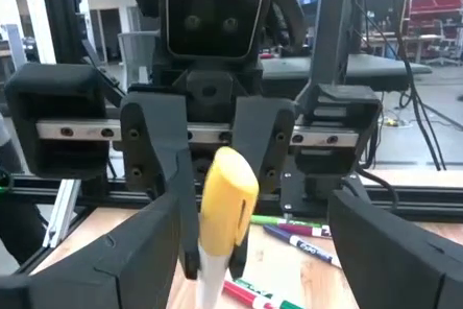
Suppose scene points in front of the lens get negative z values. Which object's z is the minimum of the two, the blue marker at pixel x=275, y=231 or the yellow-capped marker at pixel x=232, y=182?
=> The blue marker
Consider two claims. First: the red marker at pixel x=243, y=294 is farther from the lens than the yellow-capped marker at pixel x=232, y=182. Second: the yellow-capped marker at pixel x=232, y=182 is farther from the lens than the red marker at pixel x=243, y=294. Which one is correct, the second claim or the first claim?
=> The first claim
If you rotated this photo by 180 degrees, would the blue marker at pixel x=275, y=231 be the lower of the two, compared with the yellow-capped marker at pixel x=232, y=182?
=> No
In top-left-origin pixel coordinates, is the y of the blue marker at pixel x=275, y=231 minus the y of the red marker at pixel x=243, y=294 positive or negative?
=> Negative
